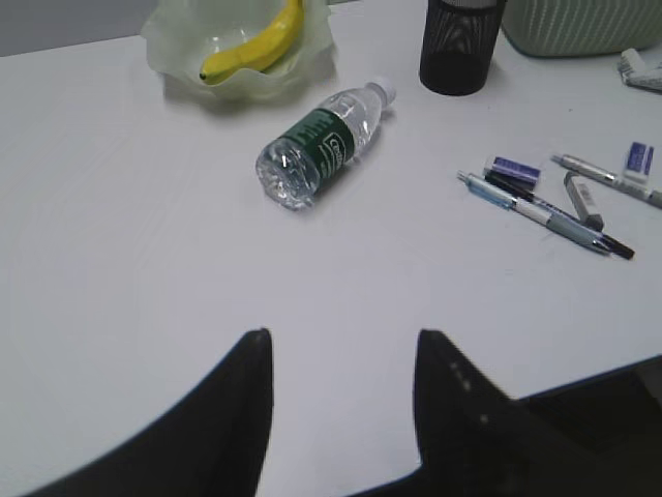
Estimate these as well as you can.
Report the depth value at the surface at (549, 110).
21.9 inches.
Tell me the distance from the viewpoint to the surface at (69, 209).
It's roughly 18.8 inches from the lens.
Compute the norm of the vector from the surface at (479, 414) to the surface at (69, 209).
They're about 18.9 inches apart.
Distance to the surface at (583, 63) exceeds distance to the surface at (627, 382) by how much?
Estimated 8.0 inches.
Looking at this photo, what's the depth of the surface at (529, 151)?
About 20.3 inches from the camera.
Range to the surface at (479, 414)?
Somewhere near 3.2 inches.
depth of the surface at (230, 76)
Close to 21.0 inches.
